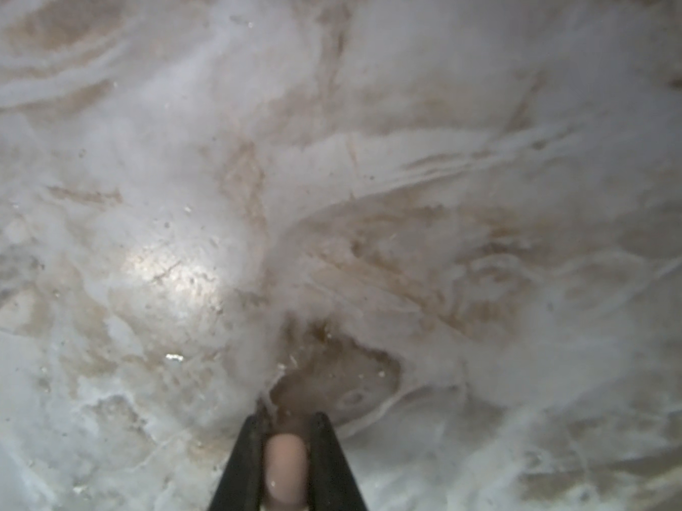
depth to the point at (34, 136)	69 millimeters
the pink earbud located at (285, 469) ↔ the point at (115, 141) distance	82 millimeters
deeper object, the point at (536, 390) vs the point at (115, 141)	the point at (536, 390)
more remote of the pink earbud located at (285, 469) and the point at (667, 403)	the point at (667, 403)
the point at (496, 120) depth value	78 millimeters
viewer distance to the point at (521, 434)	103 millimeters
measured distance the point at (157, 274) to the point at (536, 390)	103 millimeters
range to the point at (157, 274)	81 millimeters
